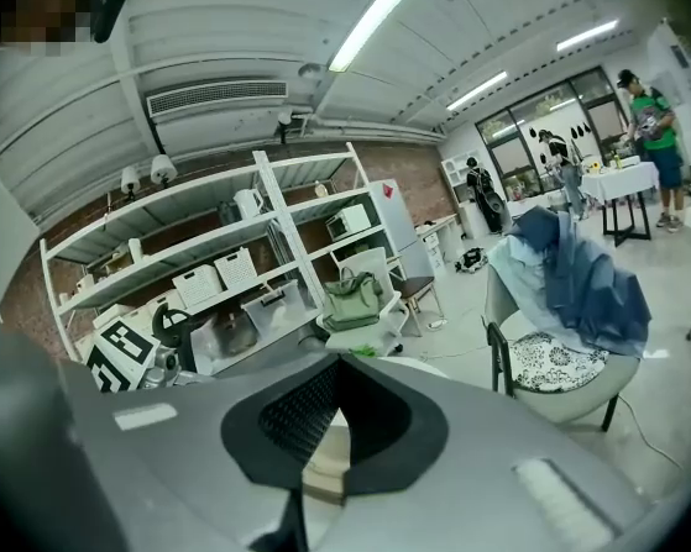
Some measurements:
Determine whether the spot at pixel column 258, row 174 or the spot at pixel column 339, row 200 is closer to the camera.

The spot at pixel column 258, row 174.

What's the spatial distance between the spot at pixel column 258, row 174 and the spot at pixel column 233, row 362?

~1.48m.

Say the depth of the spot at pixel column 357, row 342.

~1.07m.

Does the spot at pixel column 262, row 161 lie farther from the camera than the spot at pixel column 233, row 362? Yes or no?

Yes.

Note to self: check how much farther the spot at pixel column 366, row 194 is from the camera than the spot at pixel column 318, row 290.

~0.40m.

